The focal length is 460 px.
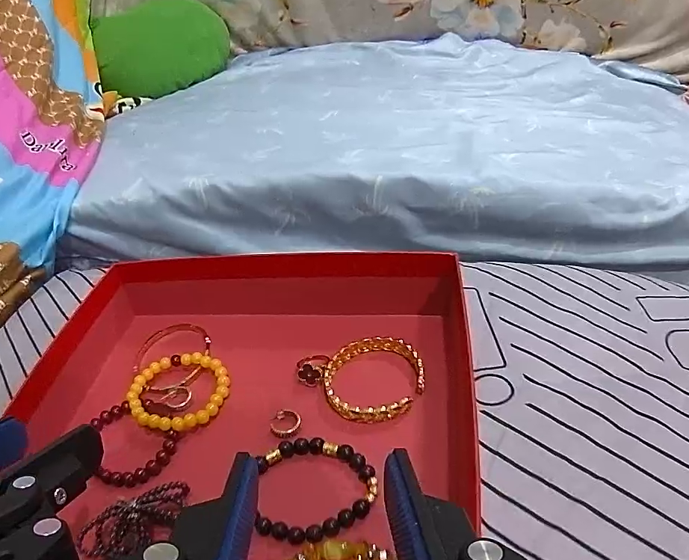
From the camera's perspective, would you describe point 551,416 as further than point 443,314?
No

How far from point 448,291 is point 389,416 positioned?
9.1 centimetres

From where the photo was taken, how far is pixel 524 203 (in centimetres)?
39.5

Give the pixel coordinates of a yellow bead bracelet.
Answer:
(178, 391)

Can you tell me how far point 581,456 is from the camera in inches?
7.89

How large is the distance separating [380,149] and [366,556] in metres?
0.390

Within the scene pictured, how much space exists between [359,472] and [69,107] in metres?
0.711

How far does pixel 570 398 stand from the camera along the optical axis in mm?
231

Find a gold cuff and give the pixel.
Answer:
(373, 377)

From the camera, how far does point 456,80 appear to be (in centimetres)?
72.7

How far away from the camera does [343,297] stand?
0.297m

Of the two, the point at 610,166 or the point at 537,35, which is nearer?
the point at 610,166

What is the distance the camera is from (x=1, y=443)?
0.129m

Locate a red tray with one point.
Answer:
[462,373]

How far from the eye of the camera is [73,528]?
18.5 cm

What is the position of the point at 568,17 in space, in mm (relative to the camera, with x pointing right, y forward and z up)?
(543, 905, 661)

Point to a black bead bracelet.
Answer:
[317, 488]

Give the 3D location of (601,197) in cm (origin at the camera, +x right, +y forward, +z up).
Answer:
(24.3, 38.8, 8.7)

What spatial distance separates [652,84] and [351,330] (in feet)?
3.423

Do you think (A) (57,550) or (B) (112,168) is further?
(B) (112,168)

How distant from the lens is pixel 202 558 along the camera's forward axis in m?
0.071
